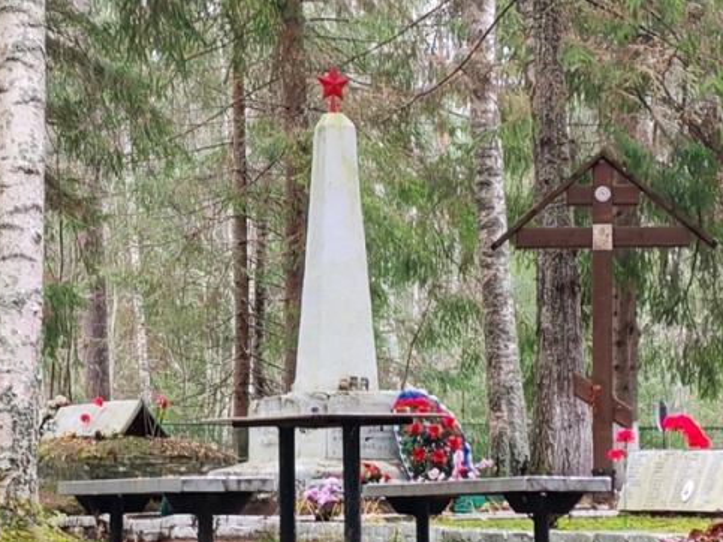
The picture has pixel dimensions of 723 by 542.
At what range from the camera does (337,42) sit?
2593cm

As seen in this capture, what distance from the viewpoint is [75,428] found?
20.6 metres

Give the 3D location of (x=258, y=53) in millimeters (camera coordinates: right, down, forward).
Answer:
(-1459, -3052, 21007)

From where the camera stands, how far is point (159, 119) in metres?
17.9

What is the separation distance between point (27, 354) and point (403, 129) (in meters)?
10.4

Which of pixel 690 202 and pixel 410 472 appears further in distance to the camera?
pixel 690 202

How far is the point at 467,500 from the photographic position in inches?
691

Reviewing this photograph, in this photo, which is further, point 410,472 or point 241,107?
point 241,107

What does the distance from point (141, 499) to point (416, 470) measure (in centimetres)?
647

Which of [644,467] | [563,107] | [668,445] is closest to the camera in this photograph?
[644,467]

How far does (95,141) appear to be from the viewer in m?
18.0

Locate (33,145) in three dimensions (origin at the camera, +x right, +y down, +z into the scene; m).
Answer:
(-2.59, -0.99, 11.67)

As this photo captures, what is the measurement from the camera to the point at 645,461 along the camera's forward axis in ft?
45.9

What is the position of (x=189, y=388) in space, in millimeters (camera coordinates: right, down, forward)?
(-5443, 3710, 46467)

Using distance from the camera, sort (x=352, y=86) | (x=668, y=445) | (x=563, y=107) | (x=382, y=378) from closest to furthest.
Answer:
1. (x=563, y=107)
2. (x=352, y=86)
3. (x=668, y=445)
4. (x=382, y=378)

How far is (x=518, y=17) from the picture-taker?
803 inches

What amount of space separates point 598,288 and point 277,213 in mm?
8006

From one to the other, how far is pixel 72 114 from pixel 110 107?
40.5 inches

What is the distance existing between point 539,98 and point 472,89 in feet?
10.9

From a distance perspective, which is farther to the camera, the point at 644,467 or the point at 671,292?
the point at 671,292

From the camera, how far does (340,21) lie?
76.1 feet

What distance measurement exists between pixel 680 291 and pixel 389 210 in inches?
200

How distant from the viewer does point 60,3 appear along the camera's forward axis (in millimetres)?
17420
